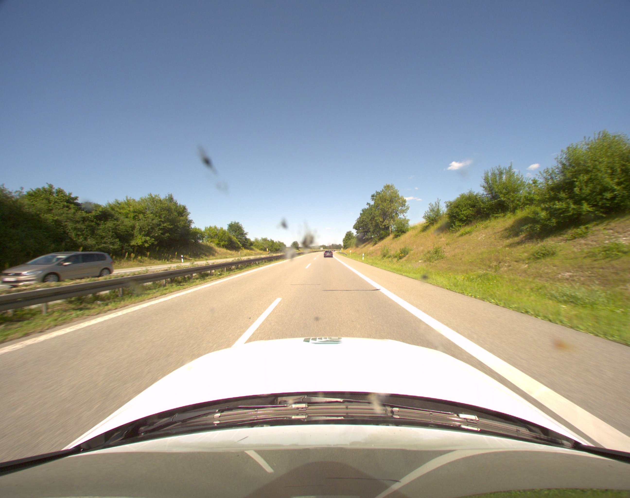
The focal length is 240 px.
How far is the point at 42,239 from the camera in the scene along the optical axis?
64.1 feet

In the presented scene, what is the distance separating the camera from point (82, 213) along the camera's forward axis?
24682 millimetres

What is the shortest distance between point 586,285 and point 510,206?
13.0 meters

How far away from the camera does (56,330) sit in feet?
14.6

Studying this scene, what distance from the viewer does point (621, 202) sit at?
9.86 metres

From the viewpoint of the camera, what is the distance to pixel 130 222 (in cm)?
2986

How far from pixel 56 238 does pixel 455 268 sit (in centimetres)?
3370

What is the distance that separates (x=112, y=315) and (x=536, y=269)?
592 inches

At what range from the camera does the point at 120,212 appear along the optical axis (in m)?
31.2

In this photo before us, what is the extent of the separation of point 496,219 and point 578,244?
32.0 feet

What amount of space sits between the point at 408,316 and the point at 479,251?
13.4m

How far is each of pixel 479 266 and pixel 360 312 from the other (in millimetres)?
11570

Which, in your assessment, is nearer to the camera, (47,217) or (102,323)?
(102,323)

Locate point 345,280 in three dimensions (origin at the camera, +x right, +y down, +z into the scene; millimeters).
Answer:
(1272, 1575, 11594)

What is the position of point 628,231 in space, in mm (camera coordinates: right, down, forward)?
(11868, -607, 9053)

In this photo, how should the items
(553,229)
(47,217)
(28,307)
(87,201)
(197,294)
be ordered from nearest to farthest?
(28,307)
(197,294)
(553,229)
(47,217)
(87,201)

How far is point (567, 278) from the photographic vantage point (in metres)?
8.71

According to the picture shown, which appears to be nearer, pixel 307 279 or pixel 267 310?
pixel 267 310

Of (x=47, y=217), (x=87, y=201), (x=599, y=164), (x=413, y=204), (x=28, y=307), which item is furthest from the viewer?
(x=413, y=204)

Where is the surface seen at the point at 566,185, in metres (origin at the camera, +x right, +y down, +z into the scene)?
(12.28, -3.05, 11.73)

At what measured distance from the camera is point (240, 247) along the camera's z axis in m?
69.8

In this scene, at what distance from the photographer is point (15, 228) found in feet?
60.2

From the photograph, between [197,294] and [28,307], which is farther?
[197,294]
